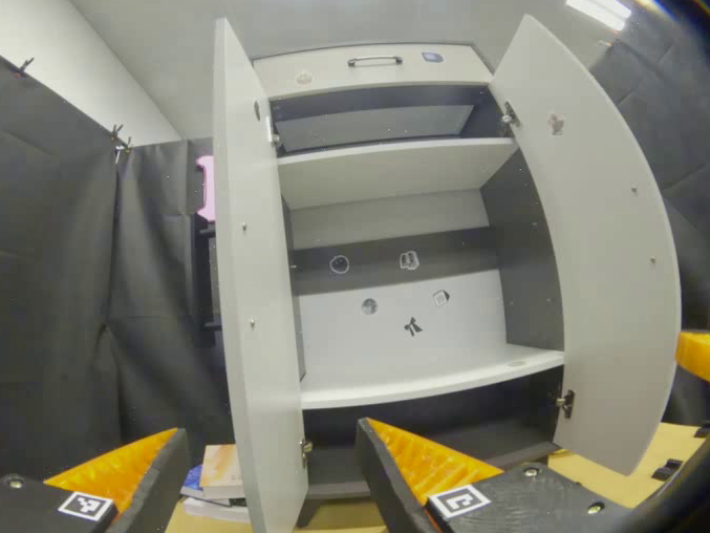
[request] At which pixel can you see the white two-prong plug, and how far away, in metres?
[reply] Not in this picture.
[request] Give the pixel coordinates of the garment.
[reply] No garment in this image.
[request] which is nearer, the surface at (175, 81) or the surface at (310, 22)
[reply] surface at (310, 22)
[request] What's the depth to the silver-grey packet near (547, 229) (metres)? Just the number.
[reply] Not in frame.
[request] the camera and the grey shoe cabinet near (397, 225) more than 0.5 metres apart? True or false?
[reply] True.
